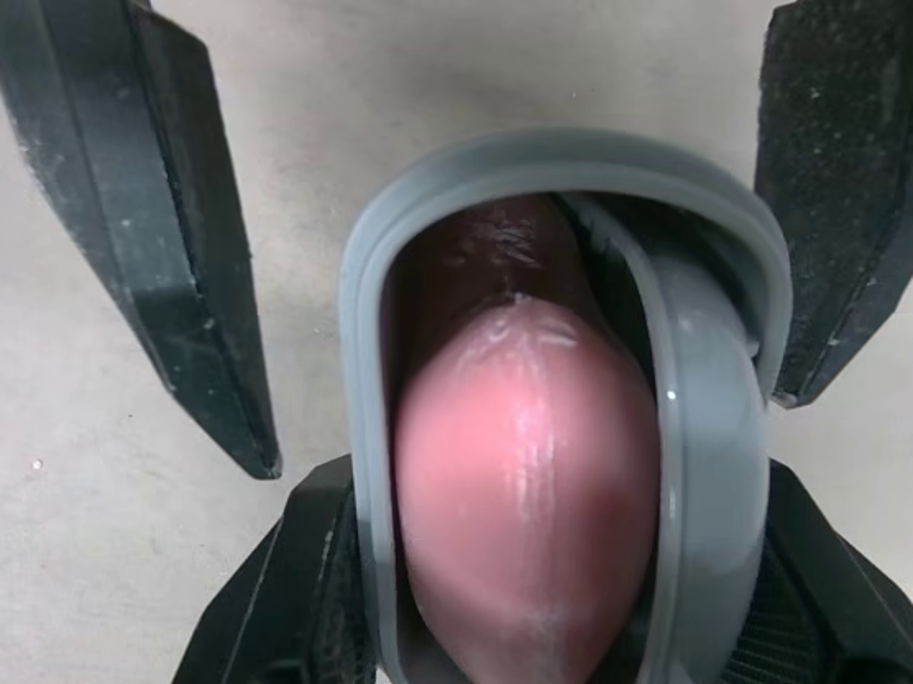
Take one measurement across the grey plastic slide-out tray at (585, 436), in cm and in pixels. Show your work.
Real span ~ 4.0 cm
Opposite edges: (349, 407), (765, 459)
Span in the image = sqrt((765 - 349)**2 + (459 - 407)**2) = 419 px
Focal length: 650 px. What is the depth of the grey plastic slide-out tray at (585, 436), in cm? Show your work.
Distance = focal length * real span / span in the image = 650 * 4.0 / 419 = 6.2 cm
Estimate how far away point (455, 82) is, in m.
0.130
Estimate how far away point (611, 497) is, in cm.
5.7
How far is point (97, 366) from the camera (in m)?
0.129
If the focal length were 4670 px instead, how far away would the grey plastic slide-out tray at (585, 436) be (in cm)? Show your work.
Distance = focal length * real span / span in the image = 4670 * 4.0 / 419 = 44.6 cm
